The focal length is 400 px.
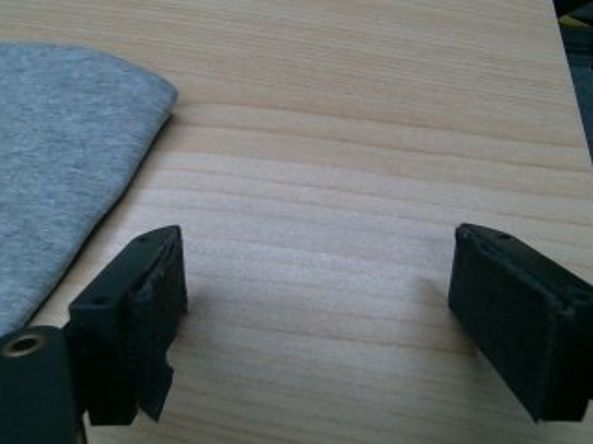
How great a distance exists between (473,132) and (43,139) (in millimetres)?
143

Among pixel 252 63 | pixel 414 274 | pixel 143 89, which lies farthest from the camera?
pixel 252 63

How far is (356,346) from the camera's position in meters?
0.099

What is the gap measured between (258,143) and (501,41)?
108 mm

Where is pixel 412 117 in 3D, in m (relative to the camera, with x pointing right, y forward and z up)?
(0.039, 0.139, 0.036)

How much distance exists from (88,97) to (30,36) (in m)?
0.051

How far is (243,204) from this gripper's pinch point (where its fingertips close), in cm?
2.5

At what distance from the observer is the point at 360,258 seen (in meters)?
0.111

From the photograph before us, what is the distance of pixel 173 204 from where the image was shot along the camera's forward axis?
11.8 centimetres

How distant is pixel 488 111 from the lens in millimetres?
141

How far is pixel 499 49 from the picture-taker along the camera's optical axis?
0.158 metres

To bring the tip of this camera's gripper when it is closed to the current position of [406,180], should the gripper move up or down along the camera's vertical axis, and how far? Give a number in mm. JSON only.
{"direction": "up", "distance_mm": 19}

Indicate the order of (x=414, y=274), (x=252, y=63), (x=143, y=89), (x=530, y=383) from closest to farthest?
(x=530, y=383)
(x=414, y=274)
(x=143, y=89)
(x=252, y=63)

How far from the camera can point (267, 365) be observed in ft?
0.316

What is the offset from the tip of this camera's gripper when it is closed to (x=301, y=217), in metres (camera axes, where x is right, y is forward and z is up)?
(-0.004, 0.004, 0.008)

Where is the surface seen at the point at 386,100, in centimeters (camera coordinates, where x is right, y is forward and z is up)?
(3.1, 14.2, 4.3)

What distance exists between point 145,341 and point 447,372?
71 mm

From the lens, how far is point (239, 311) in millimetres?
102

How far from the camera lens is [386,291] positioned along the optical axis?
0.106m

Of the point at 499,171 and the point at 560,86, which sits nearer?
the point at 499,171

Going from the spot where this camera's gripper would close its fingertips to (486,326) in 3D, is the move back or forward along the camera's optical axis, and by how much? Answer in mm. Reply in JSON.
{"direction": "back", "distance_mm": 35}

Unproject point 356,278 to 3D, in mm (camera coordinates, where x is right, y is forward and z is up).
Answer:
(16, 108, -15)

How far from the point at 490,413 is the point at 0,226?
13.8 cm

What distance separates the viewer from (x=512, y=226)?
11.7cm

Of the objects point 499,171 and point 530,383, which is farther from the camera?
point 499,171

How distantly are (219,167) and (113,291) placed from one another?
2.80 inches

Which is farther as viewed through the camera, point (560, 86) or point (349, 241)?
point (560, 86)
